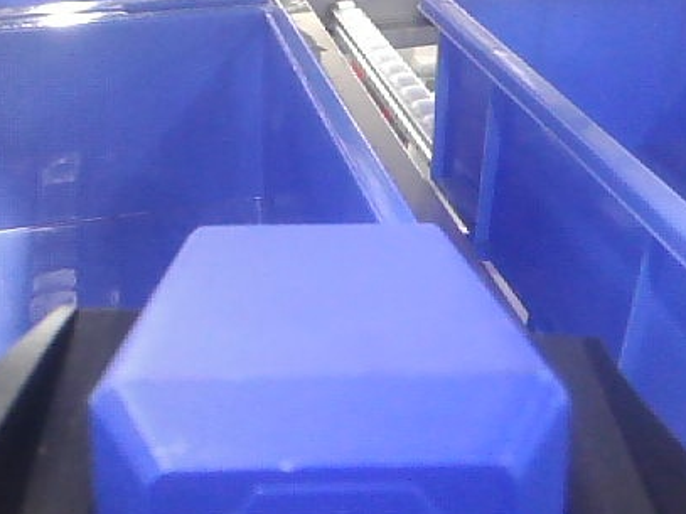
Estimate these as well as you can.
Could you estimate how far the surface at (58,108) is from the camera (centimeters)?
62.1cm.
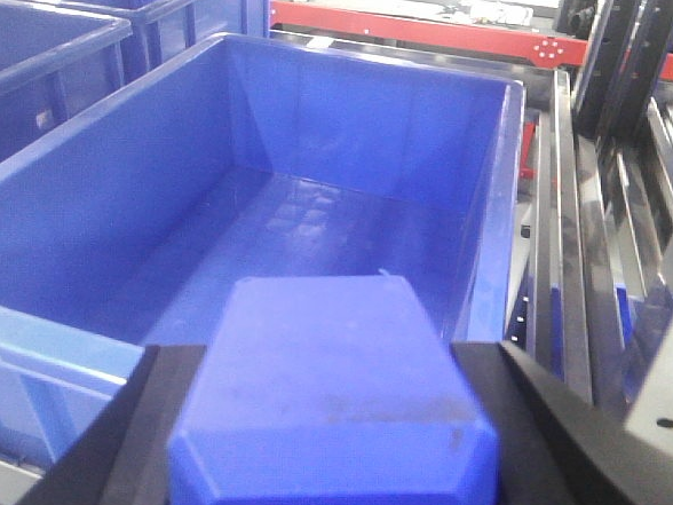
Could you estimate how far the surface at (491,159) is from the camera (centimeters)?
48.0cm.
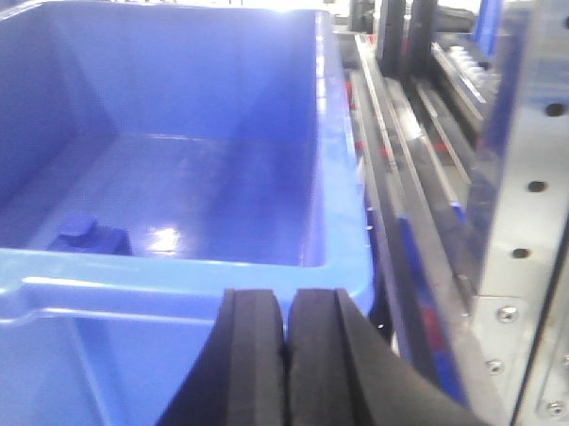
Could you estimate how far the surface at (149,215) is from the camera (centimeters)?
47.6cm.
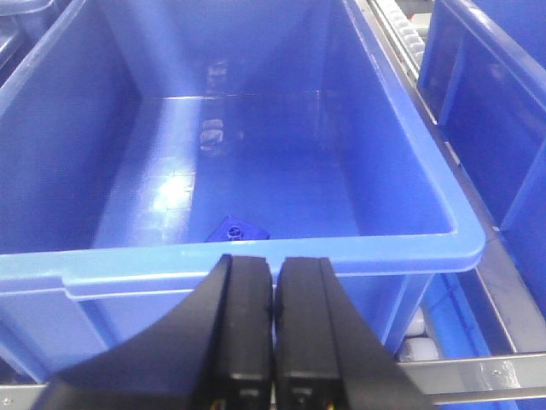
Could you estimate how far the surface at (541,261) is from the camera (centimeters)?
37.5cm.
